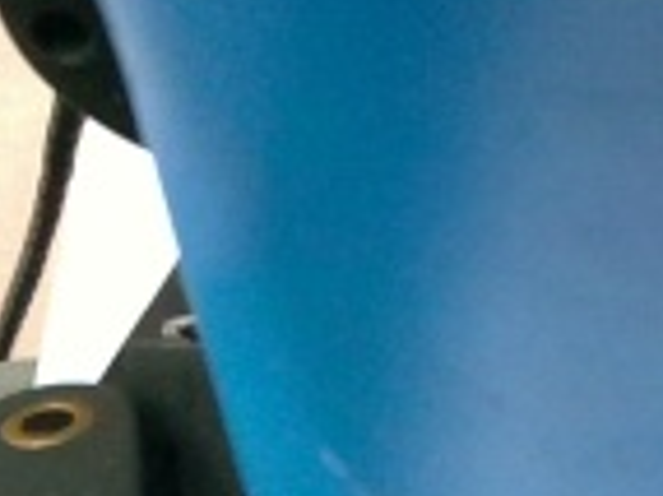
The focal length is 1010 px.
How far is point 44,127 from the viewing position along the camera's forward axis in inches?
48.22

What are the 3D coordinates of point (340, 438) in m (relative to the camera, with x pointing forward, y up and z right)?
(0.063, -0.012, 0.001)

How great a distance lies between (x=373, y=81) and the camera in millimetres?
43

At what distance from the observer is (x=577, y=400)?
2.08 inches

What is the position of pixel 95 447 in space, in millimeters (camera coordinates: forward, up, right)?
(75, -14, -16)

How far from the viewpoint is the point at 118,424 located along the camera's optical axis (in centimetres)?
7.7

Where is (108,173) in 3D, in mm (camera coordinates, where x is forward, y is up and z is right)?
(265, 19, -56)

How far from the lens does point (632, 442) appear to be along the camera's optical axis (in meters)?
0.054

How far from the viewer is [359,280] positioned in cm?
5.2

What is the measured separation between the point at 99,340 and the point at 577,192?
0.200 m

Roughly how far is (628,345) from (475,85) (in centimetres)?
1.6

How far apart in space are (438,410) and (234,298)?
0.013 meters

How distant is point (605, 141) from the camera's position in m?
0.042

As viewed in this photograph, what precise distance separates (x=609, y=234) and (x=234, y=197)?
0.019m

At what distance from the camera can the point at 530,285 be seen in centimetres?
4.8

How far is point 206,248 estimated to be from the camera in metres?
0.058

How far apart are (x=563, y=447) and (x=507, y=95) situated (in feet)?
0.076
